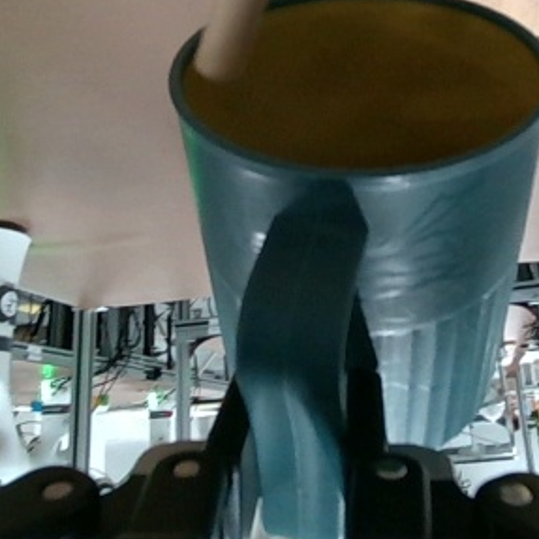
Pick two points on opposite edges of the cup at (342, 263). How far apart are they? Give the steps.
Actual size ≈ 6.8 cm
Edges: (212, 291), (523, 225)
Size in the image = √((523 − 212)² + (291 − 225)²) = 318 px
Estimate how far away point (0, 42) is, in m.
0.631
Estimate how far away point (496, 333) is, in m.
0.169
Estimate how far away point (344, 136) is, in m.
0.161
